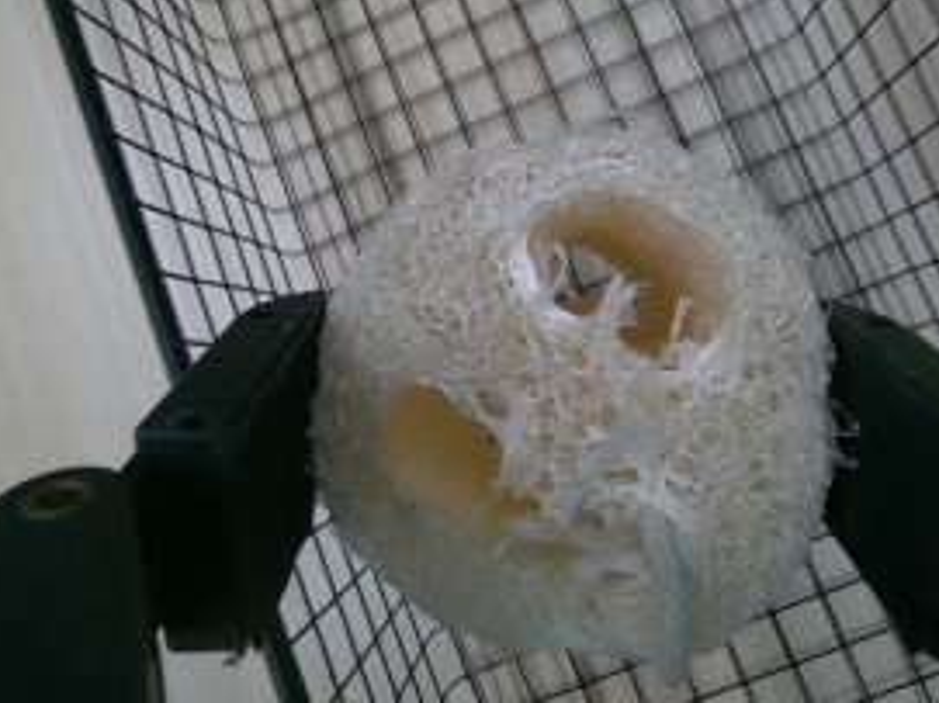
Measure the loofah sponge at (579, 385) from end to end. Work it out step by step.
Real size ~ 5.3 cm
Edge pixels: (536, 647), (622, 131)
Size in pixels = sqrt((622 - 536)**2 + (647 - 131)**2) = 523 px
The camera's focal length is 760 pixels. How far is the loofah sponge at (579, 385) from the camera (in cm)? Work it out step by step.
Depth = focal length * real size / size in pixels = 760 * 5.3 / 523 = 7.7 cm
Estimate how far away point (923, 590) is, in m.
0.070
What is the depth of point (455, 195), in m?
0.078
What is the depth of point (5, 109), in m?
0.221
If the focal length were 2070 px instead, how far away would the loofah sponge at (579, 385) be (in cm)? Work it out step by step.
Depth = focal length * real size / size in pixels = 2070 * 5.3 / 523 = 21.0 cm
